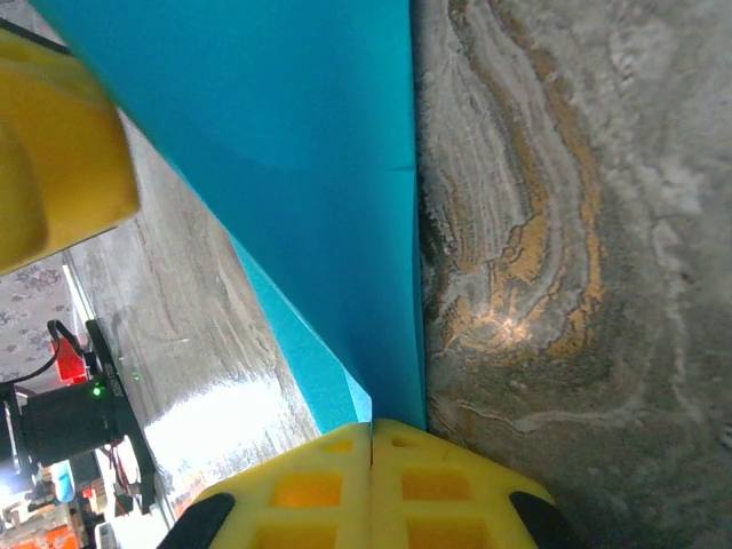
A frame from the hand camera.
Depth-wise, along the approach, the blue paper @ 276,103 lies in front of the fingers by 14 millimetres.
To center the blue paper @ 276,103 on the tool axis, the gripper moves 17 millimetres left and 66 millimetres up.
